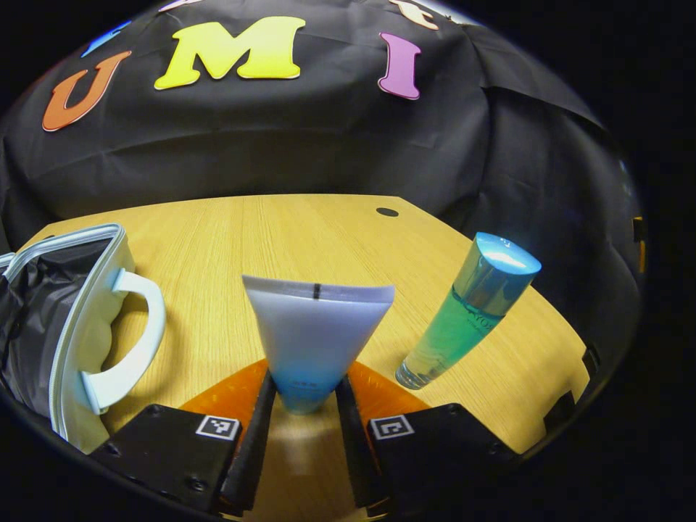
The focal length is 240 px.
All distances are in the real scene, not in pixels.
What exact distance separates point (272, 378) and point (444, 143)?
2.698ft

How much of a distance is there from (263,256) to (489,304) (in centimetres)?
27.4

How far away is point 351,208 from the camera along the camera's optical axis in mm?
520

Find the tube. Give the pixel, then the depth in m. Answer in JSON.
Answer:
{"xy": [315, 330], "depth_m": 0.074}

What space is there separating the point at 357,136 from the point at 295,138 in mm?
165

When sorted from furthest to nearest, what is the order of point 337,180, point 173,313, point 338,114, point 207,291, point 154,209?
1. point 337,180
2. point 338,114
3. point 154,209
4. point 207,291
5. point 173,313

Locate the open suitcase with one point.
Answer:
(58,326)

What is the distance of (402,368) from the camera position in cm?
16.9

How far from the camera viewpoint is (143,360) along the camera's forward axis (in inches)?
3.62

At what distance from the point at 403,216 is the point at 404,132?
0.304 m

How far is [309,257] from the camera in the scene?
315mm

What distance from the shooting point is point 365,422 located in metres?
0.073

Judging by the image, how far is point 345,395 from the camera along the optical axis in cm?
9.8

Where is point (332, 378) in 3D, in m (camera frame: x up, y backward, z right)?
(-0.063, -0.097, -0.005)

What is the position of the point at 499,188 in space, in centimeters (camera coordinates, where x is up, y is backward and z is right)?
(29.6, -67.7, 56.3)

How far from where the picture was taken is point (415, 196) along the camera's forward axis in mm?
726

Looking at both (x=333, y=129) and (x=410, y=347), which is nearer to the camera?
(x=410, y=347)

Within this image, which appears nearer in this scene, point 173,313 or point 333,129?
point 173,313

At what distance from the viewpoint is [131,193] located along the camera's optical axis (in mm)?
352
